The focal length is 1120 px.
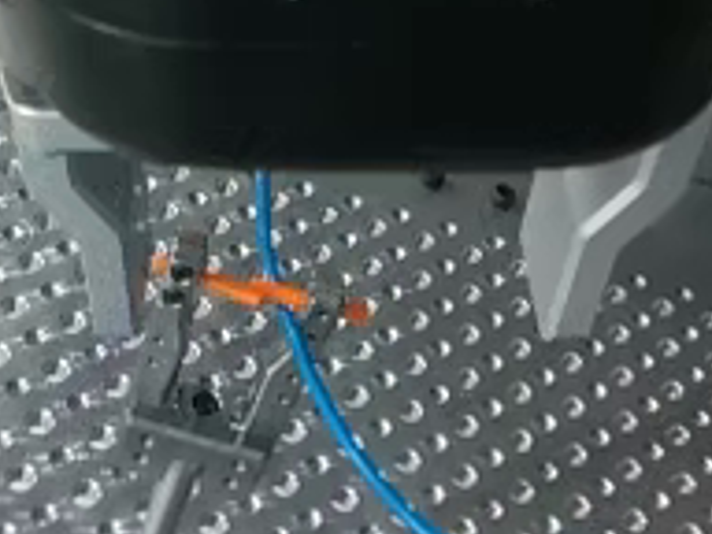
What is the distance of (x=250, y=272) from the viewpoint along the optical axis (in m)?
0.410

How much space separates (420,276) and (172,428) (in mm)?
227

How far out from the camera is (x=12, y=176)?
0.408m

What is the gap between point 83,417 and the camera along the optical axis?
35.2 centimetres

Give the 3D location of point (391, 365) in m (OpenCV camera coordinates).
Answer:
(0.012, 0.035, 0.402)

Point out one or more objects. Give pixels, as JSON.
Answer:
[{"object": "clip", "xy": [261, 291]}]

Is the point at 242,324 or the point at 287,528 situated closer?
the point at 287,528

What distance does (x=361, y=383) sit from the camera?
0.393m

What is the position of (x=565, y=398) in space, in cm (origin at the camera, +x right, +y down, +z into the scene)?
(7.5, 4.8, 41.6)

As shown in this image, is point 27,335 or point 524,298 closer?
point 27,335

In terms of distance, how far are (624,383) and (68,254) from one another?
21.2 centimetres

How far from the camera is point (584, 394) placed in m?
0.420

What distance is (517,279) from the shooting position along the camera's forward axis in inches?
17.57

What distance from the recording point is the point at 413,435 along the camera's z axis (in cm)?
38.6

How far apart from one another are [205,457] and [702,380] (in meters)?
0.271

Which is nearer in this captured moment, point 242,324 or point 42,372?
point 42,372

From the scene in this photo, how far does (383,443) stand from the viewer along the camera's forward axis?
1.249 feet

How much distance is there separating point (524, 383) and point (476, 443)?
0.115 ft
